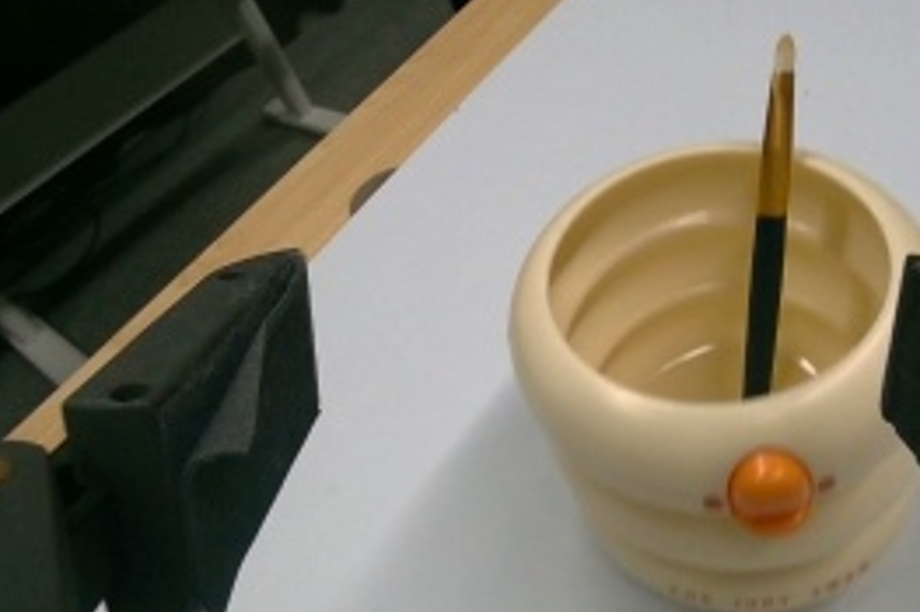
Input: Suppose you stand behind the camera facing the same way. Which shoulder, right or left, is the thin brush at (774, 208) farther from?
Output: left
Input: After applying np.flipud to the image, which would appear higher, the thin brush at (774, 208) or the small orange knob at (771, 487)?
Output: the small orange knob
